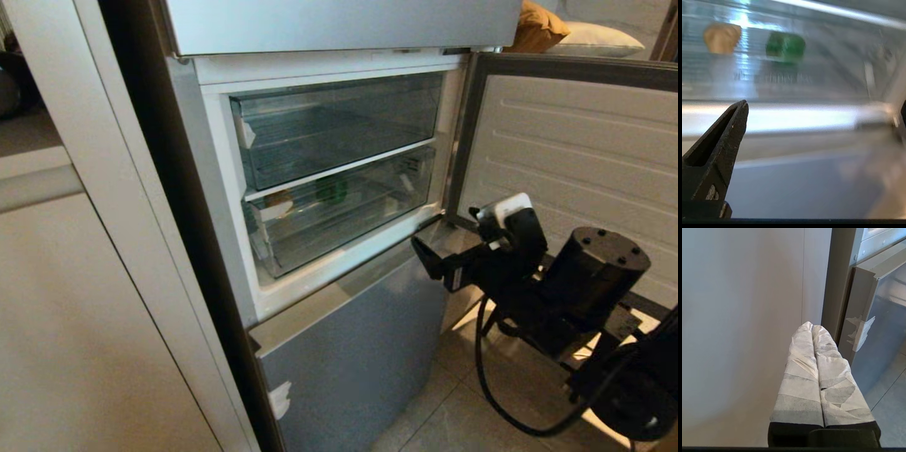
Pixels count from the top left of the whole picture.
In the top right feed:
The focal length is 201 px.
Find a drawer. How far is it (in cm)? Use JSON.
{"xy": [687, 78], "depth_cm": 27.6}
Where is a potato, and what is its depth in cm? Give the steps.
Pixel: (721, 37)
Edge pixels: (720, 54), (723, 22)
Size in pixels = √((723 - 720)² + (54 - 22)²) = 32 px
Real size ≈ 4.0 cm
Distance = focal length × real size / size in pixels = 201 × 4.0 / 32 = 25.1 cm
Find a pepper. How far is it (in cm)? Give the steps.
Pixel: (785, 47)
Edge pixels: (767, 42), (804, 52)
Size in pixels = √((804 - 767)² + (52 - 42)²) = 38 px
Real size ≈ 5.7 cm
Distance = focal length × real size / size in pixels = 201 × 5.7 / 38 = 30.2 cm
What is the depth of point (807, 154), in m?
0.332
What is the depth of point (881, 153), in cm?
39.9
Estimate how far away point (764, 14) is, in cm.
26.1
